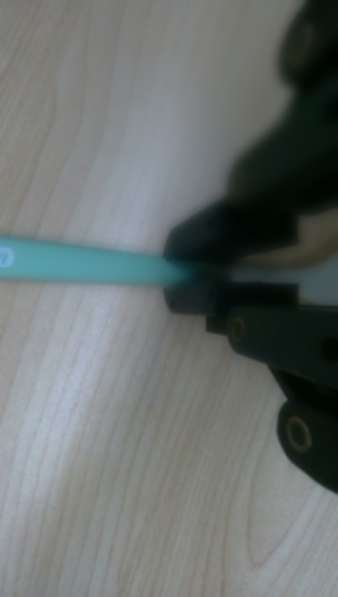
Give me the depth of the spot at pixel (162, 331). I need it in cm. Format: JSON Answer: {"value_cm": 11.3}
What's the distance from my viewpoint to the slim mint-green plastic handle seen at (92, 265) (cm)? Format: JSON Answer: {"value_cm": 10.5}
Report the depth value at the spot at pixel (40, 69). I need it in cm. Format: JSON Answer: {"value_cm": 11.0}
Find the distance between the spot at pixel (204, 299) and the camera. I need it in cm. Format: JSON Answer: {"value_cm": 7.6}
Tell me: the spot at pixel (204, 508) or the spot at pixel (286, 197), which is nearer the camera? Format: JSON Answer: {"value": "spot at pixel (286, 197)"}
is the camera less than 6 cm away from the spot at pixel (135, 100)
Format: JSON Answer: {"value": false}
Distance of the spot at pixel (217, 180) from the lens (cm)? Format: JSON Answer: {"value_cm": 11.3}
